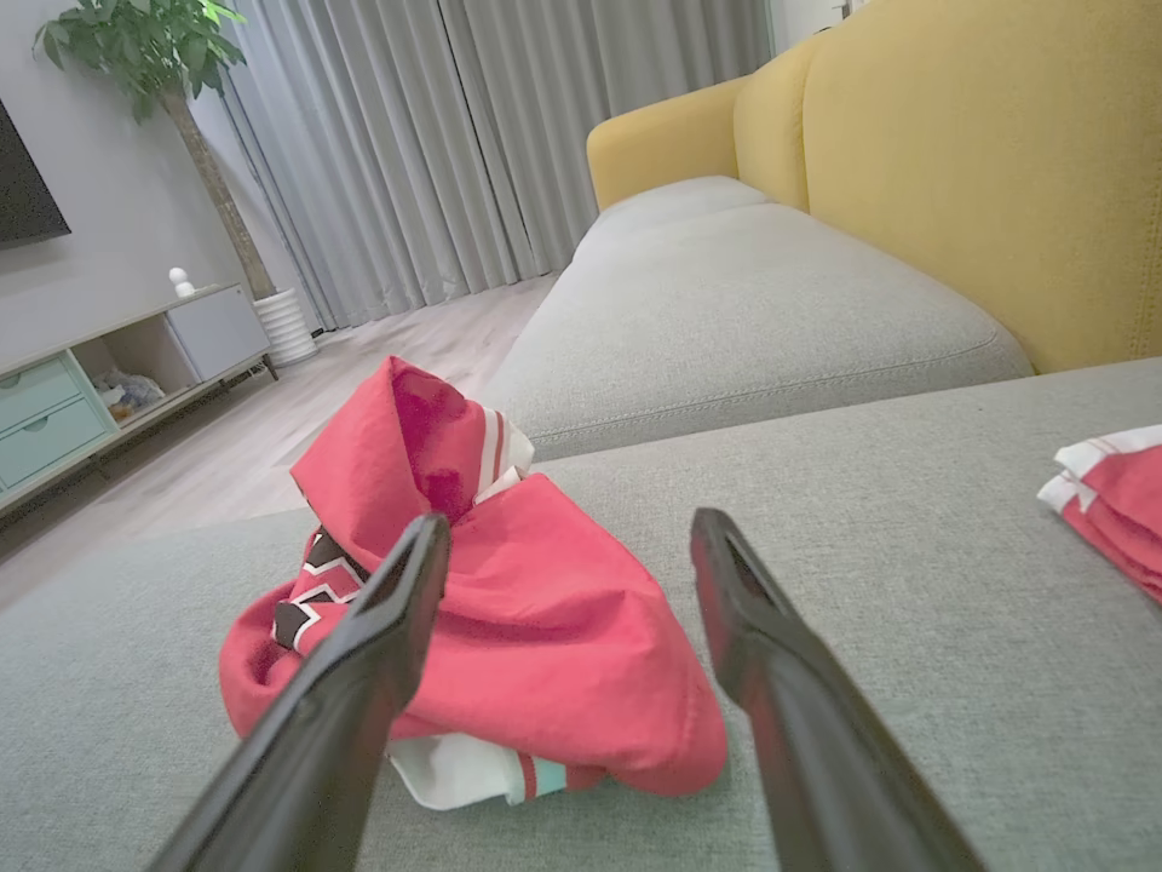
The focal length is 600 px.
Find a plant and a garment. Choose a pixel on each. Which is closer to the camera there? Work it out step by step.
Plant: at (154, 44), depth ~ 253.6 cm
Garment: at (563, 700), depth ~ 16.8 cm
Compare the depths: 16.8 < 253.6
Closer: garment
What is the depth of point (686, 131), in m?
2.36
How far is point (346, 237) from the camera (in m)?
3.58
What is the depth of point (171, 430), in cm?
259.2
